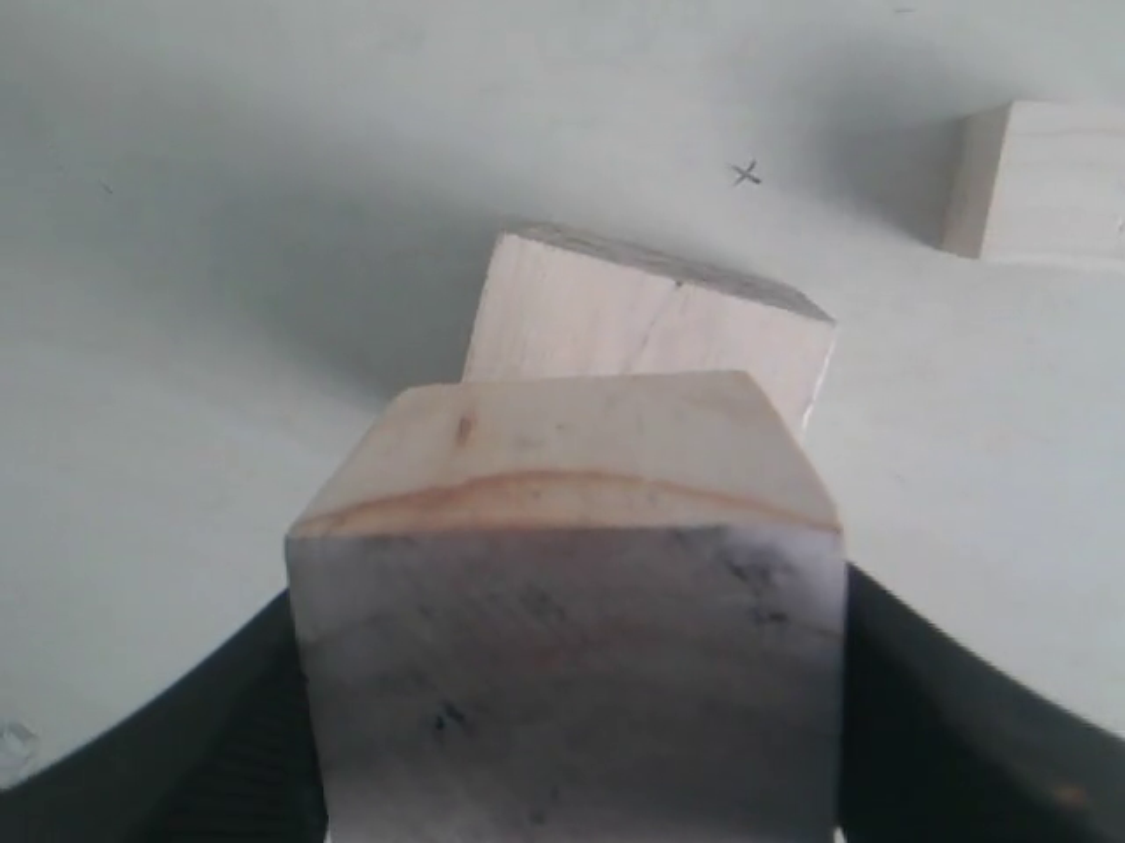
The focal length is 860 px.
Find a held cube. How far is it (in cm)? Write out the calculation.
Location: (563, 617)
Opposite edges: (292, 607), (844, 607)
Span in the image = 844 - 292 = 552 px
Physical span ≈ 5.7 cm
Depth = focal length · physical span / span in the image = 860 · 5.7 / 552 = 8.9 cm
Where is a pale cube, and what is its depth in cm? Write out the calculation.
Location: (1039, 174)
Opposite edges: (1032, 263), (1043, 102)
Span in the image = √((1043 - 1032)² + (263 - 102)²) = 161 px
Physical span ≈ 3.8 cm
Depth = focal length · physical span / span in the image = 860 · 3.8 / 161 = 20.3 cm
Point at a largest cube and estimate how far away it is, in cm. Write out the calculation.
Location: (640, 336)
Opposite edges: (480, 299), (830, 356)
Span in the image = √((830 - 480)² + (356 - 299)²) = 355 px
Physical span ≈ 8.0 cm
Depth = focal length · physical span / span in the image = 860 · 8.0 / 355 = 19.4 cm
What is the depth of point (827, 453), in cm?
27.4
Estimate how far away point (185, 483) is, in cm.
31.4
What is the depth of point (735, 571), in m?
0.09
